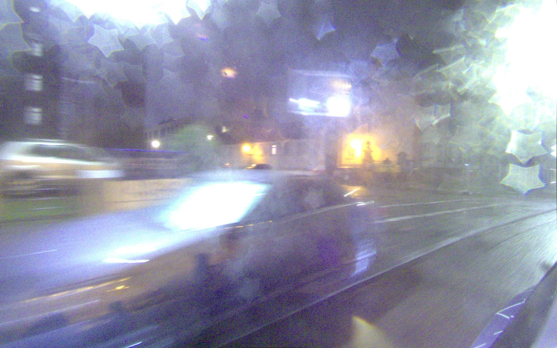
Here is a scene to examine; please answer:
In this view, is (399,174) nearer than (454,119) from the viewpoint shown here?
Yes

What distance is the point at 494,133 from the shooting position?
182ft

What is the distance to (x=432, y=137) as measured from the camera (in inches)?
1294

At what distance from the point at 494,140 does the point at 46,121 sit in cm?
7253

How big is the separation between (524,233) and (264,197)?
7417 millimetres

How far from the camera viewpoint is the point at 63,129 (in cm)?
3604

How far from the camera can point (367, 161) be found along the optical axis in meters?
24.6

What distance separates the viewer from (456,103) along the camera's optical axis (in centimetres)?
3749

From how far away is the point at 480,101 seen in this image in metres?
43.3

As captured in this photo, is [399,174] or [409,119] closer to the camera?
[399,174]

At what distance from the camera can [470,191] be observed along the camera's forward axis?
1898 cm

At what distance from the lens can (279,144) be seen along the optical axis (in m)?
48.7

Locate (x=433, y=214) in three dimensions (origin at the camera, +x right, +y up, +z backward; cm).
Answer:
(530, -140, -963)

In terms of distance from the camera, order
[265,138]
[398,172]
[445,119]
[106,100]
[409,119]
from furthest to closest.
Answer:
[265,138] > [106,100] > [445,119] > [409,119] > [398,172]

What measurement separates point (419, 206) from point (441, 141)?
28.1 metres

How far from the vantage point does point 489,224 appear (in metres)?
8.07

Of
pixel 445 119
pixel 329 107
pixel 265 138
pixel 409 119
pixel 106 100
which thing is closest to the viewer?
pixel 329 107

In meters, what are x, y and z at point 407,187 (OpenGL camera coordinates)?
(10.04, -1.20, -21.84)

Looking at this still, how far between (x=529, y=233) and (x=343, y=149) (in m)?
31.8

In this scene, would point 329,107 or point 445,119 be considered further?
point 445,119

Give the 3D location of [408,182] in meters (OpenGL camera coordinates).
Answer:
(11.37, -0.99, -24.53)

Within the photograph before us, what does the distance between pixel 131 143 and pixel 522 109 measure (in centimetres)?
4256

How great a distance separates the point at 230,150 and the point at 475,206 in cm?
5324
